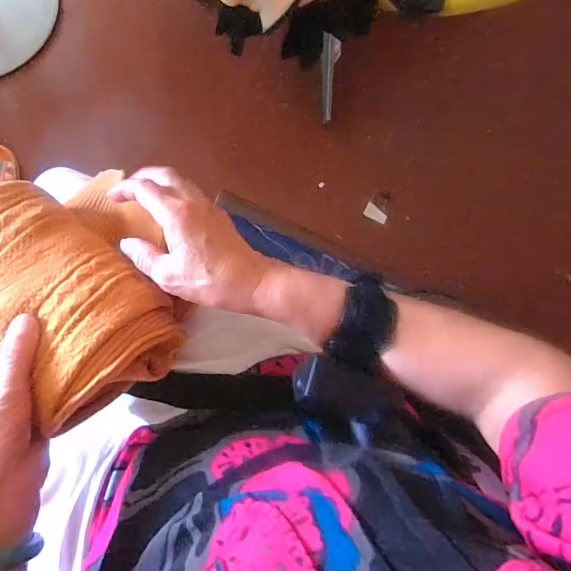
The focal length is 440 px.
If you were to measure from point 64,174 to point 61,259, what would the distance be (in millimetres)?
173

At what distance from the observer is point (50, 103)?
93.5 centimetres

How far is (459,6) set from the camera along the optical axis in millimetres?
539

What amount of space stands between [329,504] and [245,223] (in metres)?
0.367

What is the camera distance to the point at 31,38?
879 millimetres

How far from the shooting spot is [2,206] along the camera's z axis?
1.018 feet

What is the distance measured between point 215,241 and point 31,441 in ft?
0.617

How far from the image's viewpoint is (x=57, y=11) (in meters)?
0.903

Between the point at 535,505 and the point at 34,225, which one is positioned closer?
the point at 535,505

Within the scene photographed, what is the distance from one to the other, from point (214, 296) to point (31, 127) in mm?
928

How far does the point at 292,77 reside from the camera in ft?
2.455

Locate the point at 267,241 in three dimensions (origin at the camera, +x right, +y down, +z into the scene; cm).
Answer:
(-2.7, -5.9, 54.4)

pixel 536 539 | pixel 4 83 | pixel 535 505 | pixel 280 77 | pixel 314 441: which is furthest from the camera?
pixel 4 83

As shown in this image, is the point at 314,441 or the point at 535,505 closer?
the point at 535,505

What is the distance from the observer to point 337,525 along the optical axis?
22.7 centimetres

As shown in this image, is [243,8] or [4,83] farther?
[4,83]

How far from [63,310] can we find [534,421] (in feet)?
0.953

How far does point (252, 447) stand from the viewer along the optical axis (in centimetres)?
33.7

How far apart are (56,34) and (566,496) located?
1177 mm

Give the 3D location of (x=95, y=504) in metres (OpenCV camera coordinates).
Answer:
(-0.169, 0.187, 0.386)

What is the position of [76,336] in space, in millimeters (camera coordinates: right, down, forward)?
(-146, 35, 291)

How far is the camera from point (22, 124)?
3.063 ft

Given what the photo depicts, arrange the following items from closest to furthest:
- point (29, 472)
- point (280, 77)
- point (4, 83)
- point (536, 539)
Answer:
point (536, 539) < point (29, 472) < point (280, 77) < point (4, 83)
